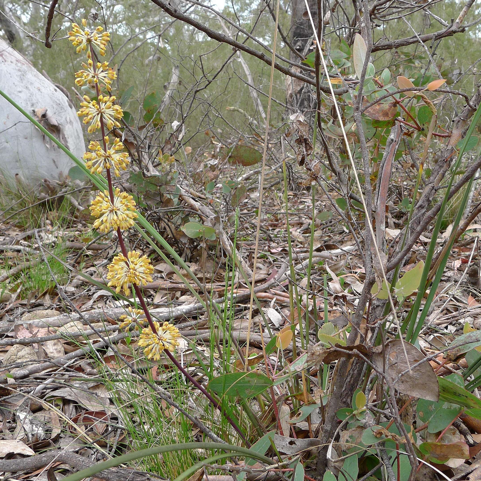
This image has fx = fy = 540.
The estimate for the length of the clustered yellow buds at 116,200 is thirty-four centimetres.
